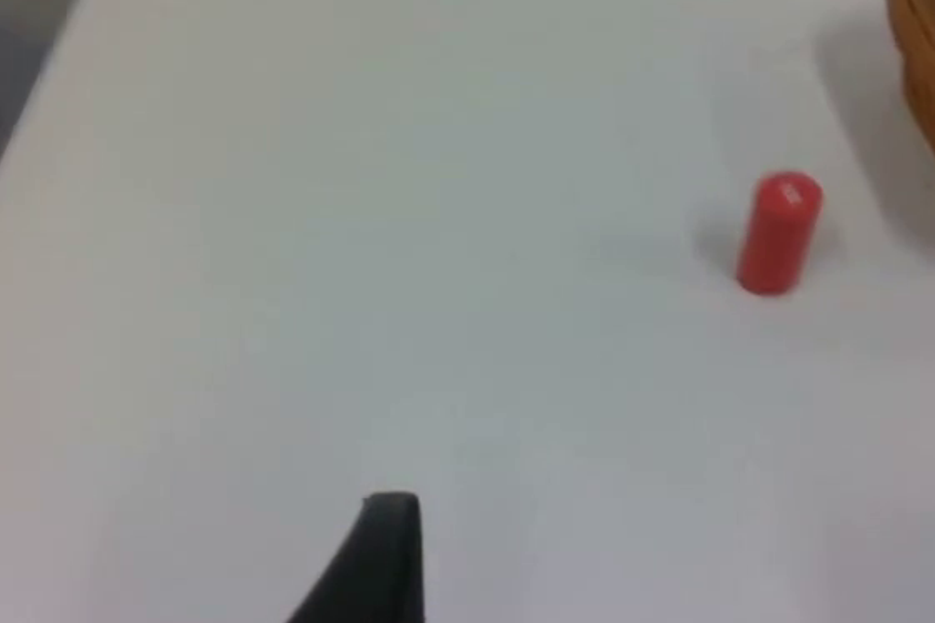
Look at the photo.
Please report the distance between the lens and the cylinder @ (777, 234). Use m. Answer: That's 0.46 m.
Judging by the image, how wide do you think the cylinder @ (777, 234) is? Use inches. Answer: Just about 1 in.
